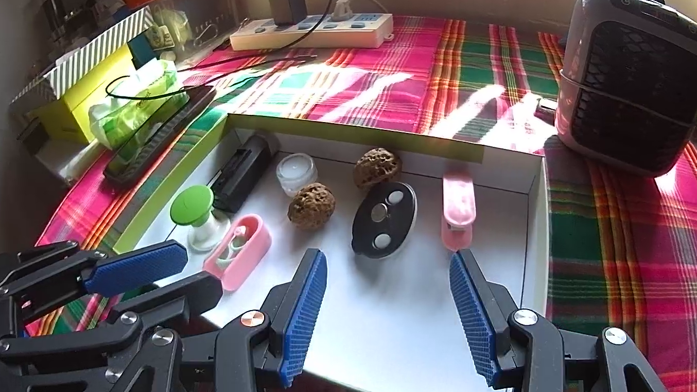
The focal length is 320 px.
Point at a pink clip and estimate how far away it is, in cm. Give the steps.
Pixel: (457, 186)
Edges: (443, 211), (476, 212)
Size in pixels = sqrt((476 - 443)**2 + (212 - 211)**2) = 33 px
Real size ~ 1.8 cm
Depth = focal length * real size / size in pixels = 320 * 1.8 / 33 = 17.5 cm
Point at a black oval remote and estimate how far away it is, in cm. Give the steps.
Pixel: (386, 216)
Edges: (374, 259), (393, 182)
Size in pixels = sqrt((393 - 374)**2 + (259 - 182)**2) = 79 px
Real size ~ 4.5 cm
Depth = focal length * real size / size in pixels = 320 * 4.5 / 79 = 18.2 cm
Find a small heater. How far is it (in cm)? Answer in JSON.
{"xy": [638, 72], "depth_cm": 14.8}
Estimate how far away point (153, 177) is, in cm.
24.4
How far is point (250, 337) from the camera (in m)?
0.068
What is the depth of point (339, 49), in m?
0.384
